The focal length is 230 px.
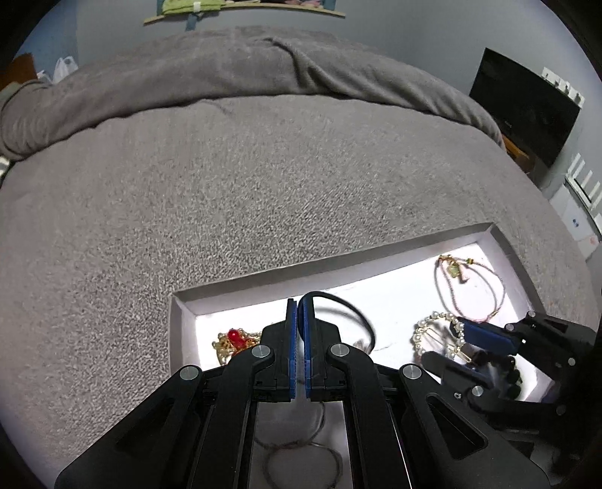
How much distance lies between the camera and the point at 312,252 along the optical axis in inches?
7.14

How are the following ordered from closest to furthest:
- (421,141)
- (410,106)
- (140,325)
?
(140,325) < (421,141) < (410,106)

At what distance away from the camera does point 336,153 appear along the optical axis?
0.898ft

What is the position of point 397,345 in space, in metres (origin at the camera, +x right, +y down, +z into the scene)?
(0.068, 0.068, 0.143)

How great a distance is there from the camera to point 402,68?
41.5 centimetres

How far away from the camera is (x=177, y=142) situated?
0.267 metres

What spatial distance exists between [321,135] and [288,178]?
0.381 ft

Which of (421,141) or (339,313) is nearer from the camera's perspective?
(339,313)

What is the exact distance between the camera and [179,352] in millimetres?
107

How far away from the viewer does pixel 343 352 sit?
7.4 cm

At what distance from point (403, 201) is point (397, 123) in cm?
24.5

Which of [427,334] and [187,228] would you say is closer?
[427,334]

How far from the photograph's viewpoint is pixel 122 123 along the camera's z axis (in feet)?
0.985

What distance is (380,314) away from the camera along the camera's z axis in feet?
0.511

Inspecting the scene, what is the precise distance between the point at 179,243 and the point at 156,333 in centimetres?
7.8

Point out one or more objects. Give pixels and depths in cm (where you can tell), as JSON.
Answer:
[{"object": "black TV", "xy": [527, 105]}, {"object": "grey blanket", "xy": [226, 188], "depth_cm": 21.8}]

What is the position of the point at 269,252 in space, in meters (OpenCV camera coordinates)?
(-0.025, 0.003, 0.178)

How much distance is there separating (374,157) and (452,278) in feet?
0.608
